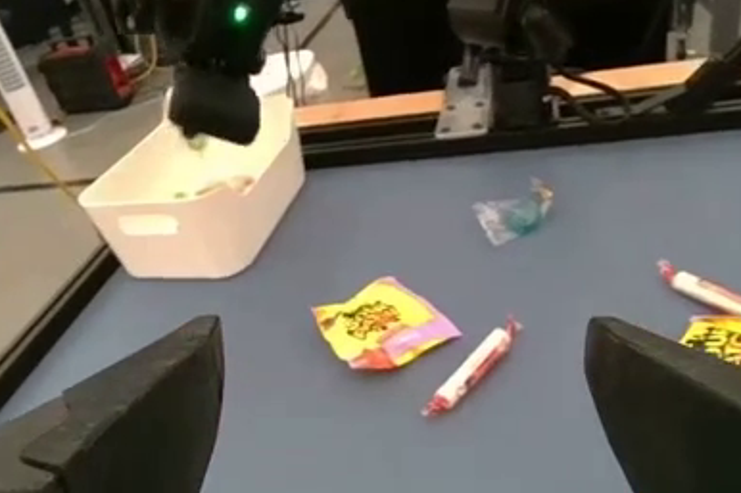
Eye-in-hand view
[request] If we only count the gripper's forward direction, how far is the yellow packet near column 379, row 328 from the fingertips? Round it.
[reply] The yellow packet near column 379, row 328: 0.27 meters.
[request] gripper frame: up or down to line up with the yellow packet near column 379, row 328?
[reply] Go down.
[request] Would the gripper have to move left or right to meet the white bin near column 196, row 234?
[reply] For the white bin near column 196, row 234, it's left.
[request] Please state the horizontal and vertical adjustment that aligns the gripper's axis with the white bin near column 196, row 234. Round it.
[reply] Move the gripper 0.13 meters left and 0.10 meters down.
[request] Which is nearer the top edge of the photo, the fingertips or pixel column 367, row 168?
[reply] Pixel column 367, row 168 is nearer the top of the photo than the fingertips.
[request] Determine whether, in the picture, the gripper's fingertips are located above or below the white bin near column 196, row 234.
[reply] The gripper's fingertips appear below the white bin near column 196, row 234 in the picture.
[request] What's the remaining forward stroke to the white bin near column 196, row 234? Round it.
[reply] Approximately 0.37 meters.
